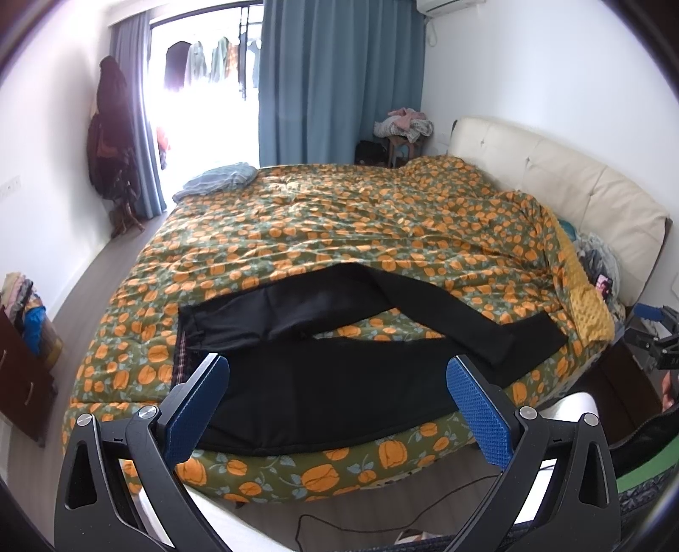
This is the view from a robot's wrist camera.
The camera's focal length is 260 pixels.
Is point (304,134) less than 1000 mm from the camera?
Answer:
No
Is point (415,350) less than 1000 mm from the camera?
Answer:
Yes
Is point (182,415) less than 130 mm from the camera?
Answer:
Yes
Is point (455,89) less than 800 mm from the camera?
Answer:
No
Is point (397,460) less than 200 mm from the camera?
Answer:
No
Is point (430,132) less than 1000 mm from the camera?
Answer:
No
